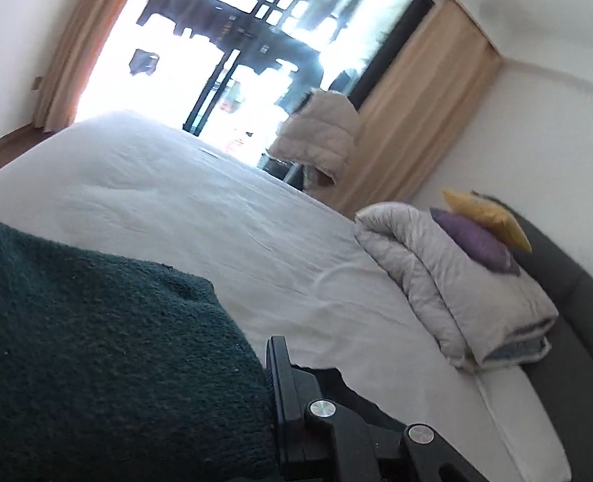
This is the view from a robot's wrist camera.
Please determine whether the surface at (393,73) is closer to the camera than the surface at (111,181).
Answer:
no
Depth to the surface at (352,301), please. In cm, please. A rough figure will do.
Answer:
90 cm
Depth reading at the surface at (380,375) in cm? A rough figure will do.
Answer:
67 cm
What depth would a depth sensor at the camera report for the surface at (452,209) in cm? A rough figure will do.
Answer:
148 cm
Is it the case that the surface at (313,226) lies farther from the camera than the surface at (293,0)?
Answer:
no
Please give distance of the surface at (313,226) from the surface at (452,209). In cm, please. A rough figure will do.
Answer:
76 cm
